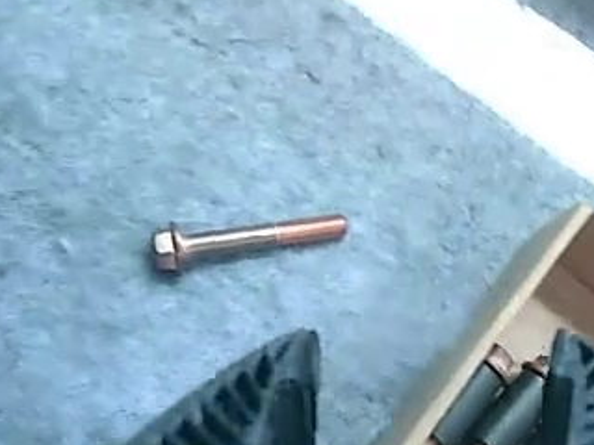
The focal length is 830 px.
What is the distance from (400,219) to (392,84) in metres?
0.062

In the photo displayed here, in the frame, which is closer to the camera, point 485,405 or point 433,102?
point 485,405

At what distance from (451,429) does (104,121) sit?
178 mm

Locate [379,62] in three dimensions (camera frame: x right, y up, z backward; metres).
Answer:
(0.036, 0.071, -0.364)

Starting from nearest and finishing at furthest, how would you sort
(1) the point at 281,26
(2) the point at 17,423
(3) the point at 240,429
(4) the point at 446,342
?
(3) the point at 240,429, (2) the point at 17,423, (4) the point at 446,342, (1) the point at 281,26

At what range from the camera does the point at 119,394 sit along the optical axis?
1.012ft

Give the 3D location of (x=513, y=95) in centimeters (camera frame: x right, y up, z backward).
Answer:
(9.8, 5.8, -37.0)

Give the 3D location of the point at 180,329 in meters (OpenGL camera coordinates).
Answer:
(-0.043, -0.039, -0.318)

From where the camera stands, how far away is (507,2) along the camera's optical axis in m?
0.384

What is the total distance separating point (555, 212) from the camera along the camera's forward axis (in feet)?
1.173

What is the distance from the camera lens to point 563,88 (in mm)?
376

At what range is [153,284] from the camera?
0.321 m

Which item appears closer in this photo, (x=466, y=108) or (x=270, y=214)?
(x=270, y=214)

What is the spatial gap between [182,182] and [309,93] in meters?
0.066

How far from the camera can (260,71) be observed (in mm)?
354

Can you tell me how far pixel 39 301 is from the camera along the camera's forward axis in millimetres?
313

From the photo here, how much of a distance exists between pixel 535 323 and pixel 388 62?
0.129 m

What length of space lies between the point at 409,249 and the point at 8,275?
0.151 metres

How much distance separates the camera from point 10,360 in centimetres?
30.6

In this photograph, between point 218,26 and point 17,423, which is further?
point 218,26

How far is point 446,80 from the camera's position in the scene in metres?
0.367

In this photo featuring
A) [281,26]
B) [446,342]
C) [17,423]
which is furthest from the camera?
[281,26]
